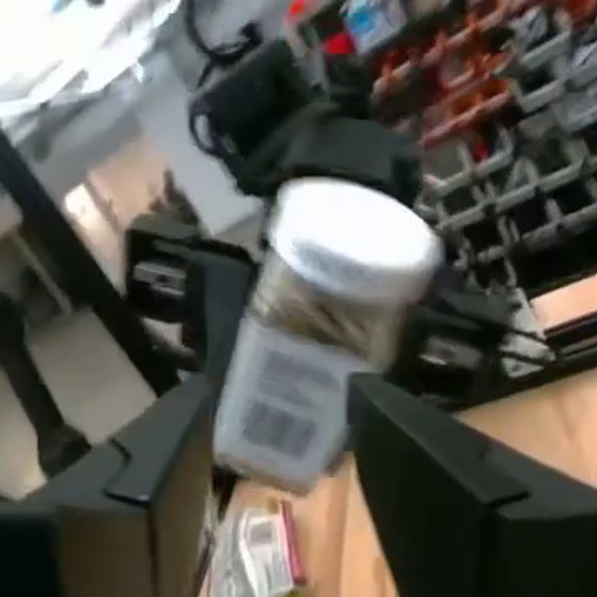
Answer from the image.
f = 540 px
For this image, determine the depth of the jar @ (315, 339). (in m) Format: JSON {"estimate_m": 0.158}
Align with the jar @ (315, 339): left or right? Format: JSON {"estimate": "right"}
